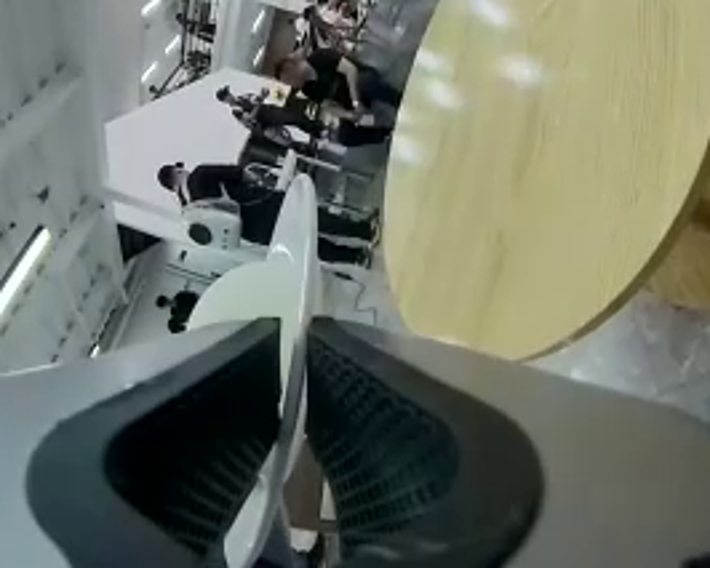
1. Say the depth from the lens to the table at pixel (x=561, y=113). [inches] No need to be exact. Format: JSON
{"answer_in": 12}
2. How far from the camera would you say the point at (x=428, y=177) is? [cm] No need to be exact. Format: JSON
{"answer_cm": 54}
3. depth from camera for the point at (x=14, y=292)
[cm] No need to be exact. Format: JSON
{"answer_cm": 252}
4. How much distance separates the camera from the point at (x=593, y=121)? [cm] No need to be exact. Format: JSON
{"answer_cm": 27}
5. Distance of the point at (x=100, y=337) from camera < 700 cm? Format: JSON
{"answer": true}
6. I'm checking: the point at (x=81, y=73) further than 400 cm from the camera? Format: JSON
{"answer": false}
